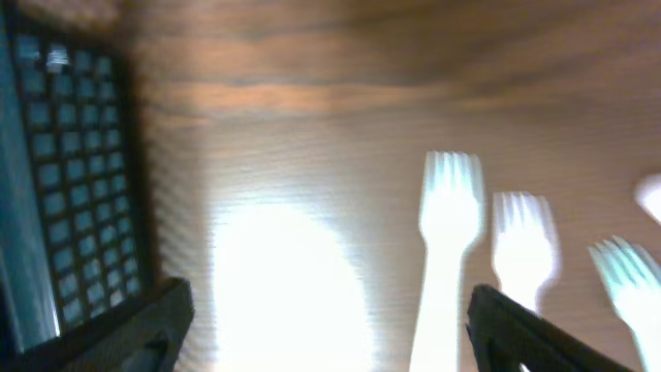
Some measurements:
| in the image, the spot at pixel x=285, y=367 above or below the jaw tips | Below |
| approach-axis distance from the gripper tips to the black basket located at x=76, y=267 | 4.6 centimeters |
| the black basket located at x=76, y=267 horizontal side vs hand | Left |
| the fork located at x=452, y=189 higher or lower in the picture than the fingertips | Higher |
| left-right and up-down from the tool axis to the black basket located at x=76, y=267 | Left: 11.2 centimeters, then down: 2.4 centimeters |
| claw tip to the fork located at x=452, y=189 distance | 12.7 centimeters |
